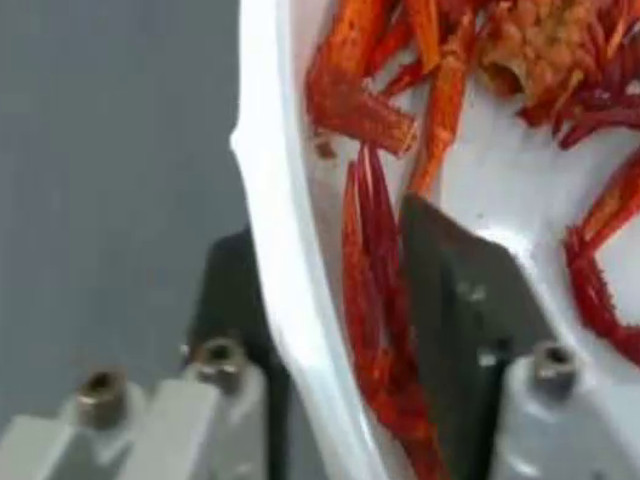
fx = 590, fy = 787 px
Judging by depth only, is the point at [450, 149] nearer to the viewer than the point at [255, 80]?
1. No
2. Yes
1
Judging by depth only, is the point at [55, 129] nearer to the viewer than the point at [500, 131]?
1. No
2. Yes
2
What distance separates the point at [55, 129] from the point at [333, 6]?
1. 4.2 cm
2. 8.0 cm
2
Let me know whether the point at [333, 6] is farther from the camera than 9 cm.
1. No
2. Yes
2
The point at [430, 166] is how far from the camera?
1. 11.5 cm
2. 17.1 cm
2
